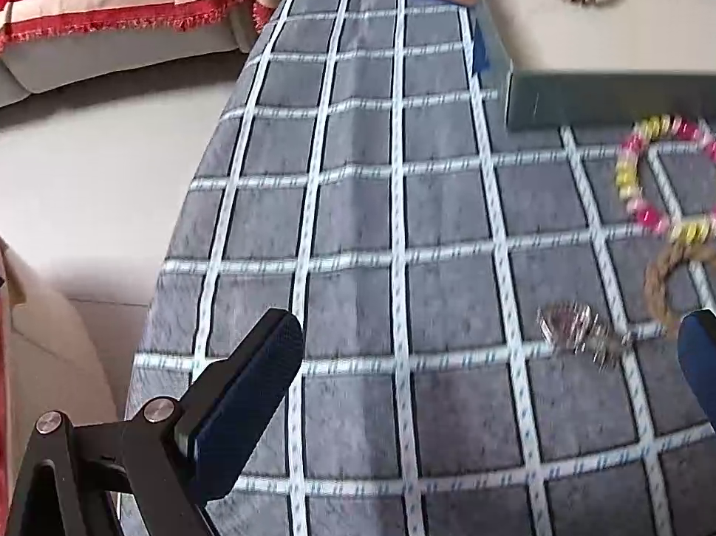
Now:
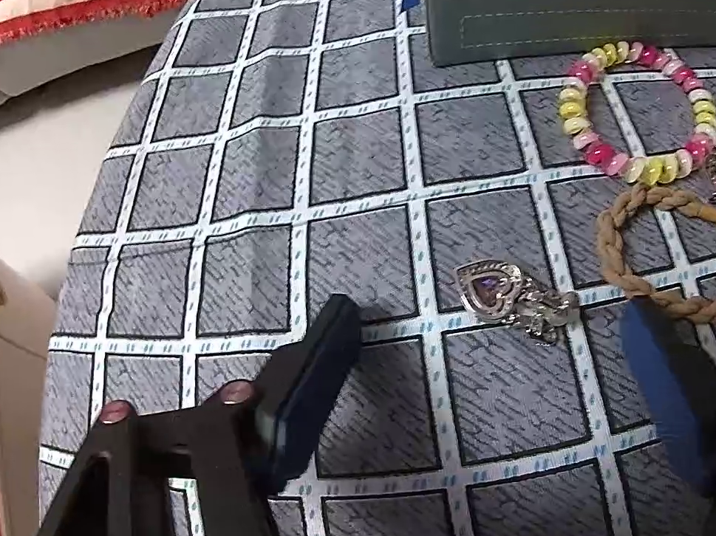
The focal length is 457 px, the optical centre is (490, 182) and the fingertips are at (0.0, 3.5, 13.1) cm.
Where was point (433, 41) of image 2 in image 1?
[511, 111]
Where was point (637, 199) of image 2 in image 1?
[676, 255]
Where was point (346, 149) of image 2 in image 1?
[436, 201]
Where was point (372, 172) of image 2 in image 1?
[461, 223]
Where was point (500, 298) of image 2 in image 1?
[573, 331]
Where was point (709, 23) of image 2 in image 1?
out of view
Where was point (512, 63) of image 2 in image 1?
[573, 130]
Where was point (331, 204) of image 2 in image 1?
[426, 249]
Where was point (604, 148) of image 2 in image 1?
[650, 213]
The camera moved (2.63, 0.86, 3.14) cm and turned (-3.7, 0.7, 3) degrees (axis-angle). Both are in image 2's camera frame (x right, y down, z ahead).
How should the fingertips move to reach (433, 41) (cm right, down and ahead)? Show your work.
Match in image 1: (511, 111)
Lens distortion: small
Without the rotation = (511, 111) rotated by (3.7, -0.7, -3) degrees = (501, 80)
Parallax in x = 501 - 433 = 68 px
Pixels from centre = 501 - 490 = 11 px
Depth = (focal length * move right - pixels from centre * move ahead) / parallax = (457 * 2.63 - 11 * 3.14) / 68 = (1201.91 - 34.54) / 68 = 1167.37 / 68 = 17.2 cm
Right of the camera ≈ -2.2 cm
Down from the camera ≈ -5.5 cm
Offset = (right, down, depth) - fingertips = (-2.2, -5.5, 17.2) - (0.0, 3.5, 13.1) = (-2.2, -9.0, 4.1) cm
Between the fingers? no
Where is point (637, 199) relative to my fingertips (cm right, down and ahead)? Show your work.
Match in image 1: (676, 255)
Lens distortion: too large to triangulate
Depth by eye ≈ 13.9 cm
Right of the camera = (x - centre x) * depth / focal length = (637 - 490) * 13.9 / 457 = 4.5 cm
Down from the camera = (y - centre y) * depth / focal length = (199 - 182) * 13.9 / 457 = 0.5 cm
Offset = (right, down, depth) - fingertips = (4.5, 0.5, 13.9) - (0.0, 3.5, 13.1) = (4.5, -3.0, 0.8) cm
Between the fingers? no
